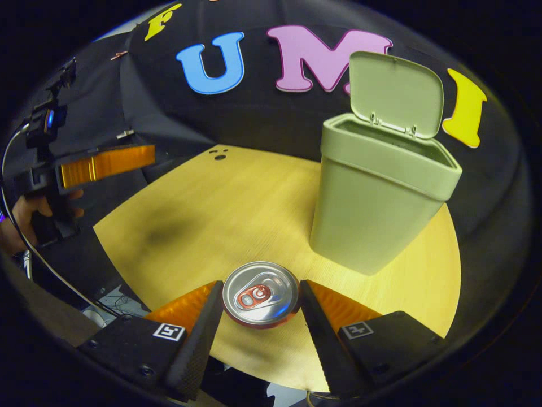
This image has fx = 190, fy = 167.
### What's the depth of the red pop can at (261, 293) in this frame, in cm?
About 12.3 cm from the camera.

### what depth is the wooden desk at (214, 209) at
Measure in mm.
The camera is 480 mm from the wooden desk at (214, 209).

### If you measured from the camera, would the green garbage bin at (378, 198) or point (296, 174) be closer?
The green garbage bin at (378, 198) is closest.

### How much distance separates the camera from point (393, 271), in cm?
Looks like 30.1 cm.

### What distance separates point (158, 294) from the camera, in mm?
About 266 mm from the camera.

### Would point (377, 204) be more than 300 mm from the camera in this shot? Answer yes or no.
no

